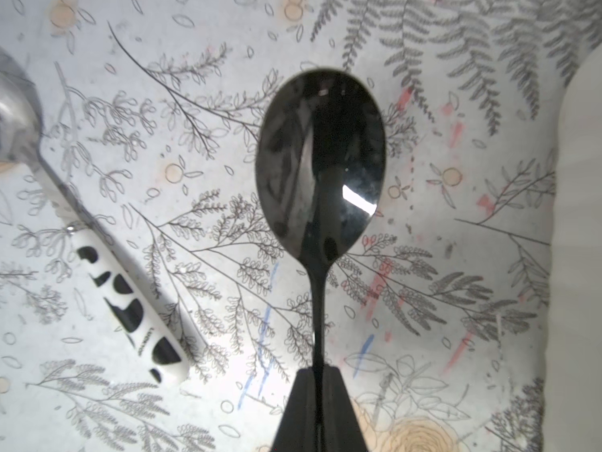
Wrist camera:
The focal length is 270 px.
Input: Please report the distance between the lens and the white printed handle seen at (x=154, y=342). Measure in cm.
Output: approx. 12 centimetres
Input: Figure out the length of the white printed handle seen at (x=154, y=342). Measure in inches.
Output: approx. 3 inches
